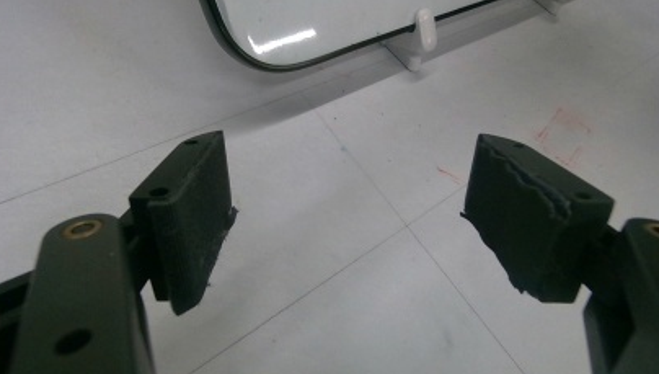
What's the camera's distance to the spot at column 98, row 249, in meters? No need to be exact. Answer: 0.07 m
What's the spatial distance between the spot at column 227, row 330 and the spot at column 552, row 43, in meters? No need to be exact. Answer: 0.30 m
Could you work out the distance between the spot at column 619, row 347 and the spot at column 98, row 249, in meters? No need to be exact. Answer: 0.10 m
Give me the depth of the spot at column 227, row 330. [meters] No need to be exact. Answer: 0.13 m
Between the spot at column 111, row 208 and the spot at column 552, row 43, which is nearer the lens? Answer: The spot at column 111, row 208
